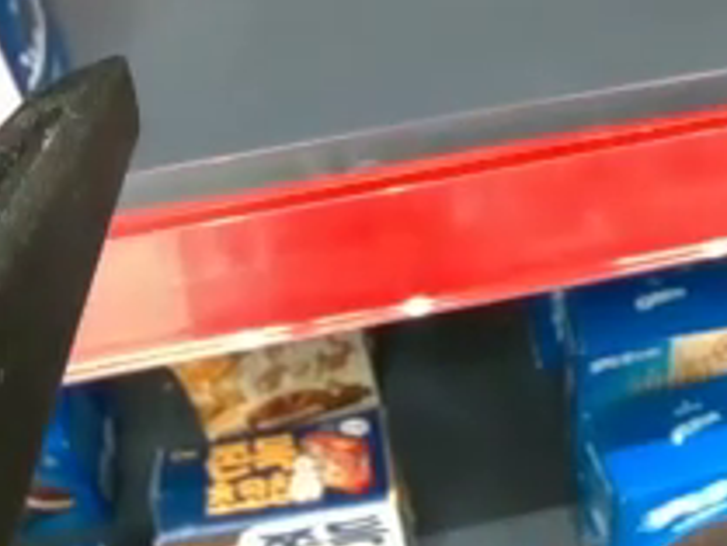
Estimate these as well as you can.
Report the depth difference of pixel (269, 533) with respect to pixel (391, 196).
About 0.231 m further away.
